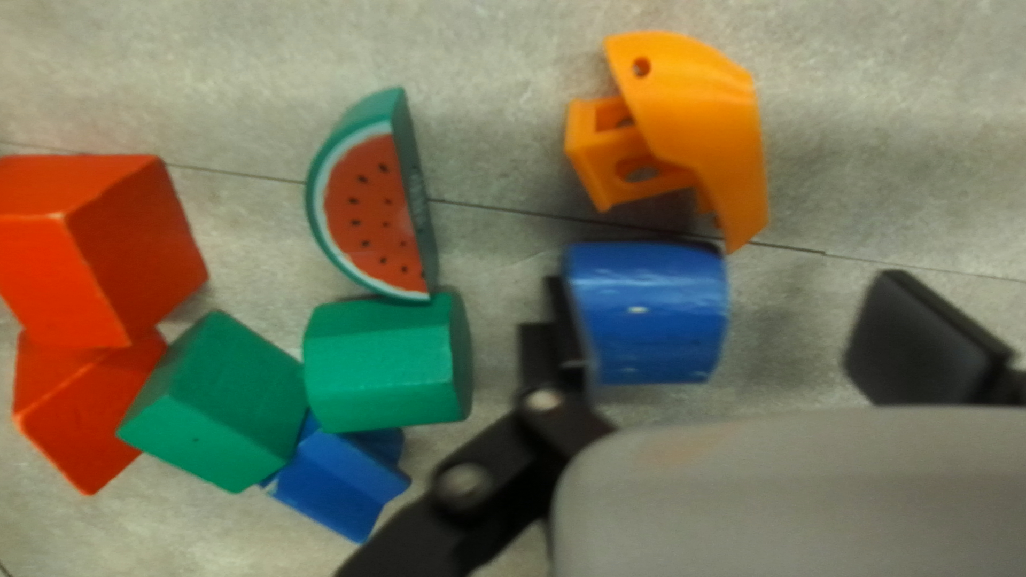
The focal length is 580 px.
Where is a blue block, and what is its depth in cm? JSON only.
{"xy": [650, 311], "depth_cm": 14.5}
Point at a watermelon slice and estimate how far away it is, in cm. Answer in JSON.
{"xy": [375, 208], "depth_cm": 13.6}
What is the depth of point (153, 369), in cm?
18.0
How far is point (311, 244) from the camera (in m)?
0.167
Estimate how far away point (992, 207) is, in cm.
16.0
